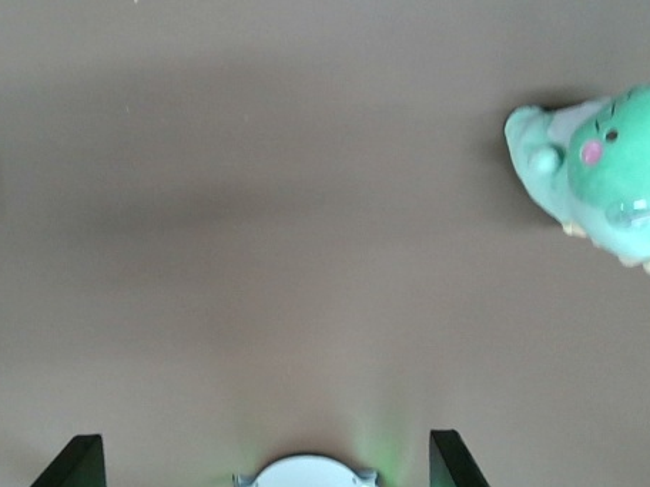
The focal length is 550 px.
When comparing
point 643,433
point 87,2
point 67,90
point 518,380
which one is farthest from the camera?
point 643,433

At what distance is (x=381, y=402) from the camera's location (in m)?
0.670

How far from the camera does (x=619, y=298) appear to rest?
2.016ft

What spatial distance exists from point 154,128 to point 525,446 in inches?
23.10

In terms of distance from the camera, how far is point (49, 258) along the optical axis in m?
0.572

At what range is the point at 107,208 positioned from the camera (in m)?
0.550

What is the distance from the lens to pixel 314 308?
609 mm

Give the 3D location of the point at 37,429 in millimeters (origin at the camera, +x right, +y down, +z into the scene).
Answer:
(-361, 234, 676)

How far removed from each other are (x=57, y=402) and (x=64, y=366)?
5.7cm

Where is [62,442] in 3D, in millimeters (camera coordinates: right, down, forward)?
(-335, 253, 686)

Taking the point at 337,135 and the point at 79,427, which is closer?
the point at 337,135

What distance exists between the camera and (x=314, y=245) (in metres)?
0.575

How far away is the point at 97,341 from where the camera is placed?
2.033 ft

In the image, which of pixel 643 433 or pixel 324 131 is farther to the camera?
pixel 643 433

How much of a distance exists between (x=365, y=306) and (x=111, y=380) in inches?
12.36

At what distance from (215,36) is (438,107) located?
8.34 inches

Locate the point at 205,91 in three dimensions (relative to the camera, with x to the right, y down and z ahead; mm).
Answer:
(-109, -140, 502)

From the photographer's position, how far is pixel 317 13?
0.476m

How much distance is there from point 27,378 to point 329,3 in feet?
1.771

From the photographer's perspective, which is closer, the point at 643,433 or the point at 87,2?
the point at 87,2

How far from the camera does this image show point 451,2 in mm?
476

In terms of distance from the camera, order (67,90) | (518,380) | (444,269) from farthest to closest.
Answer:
1. (518,380)
2. (444,269)
3. (67,90)

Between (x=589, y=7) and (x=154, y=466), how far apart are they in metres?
0.706
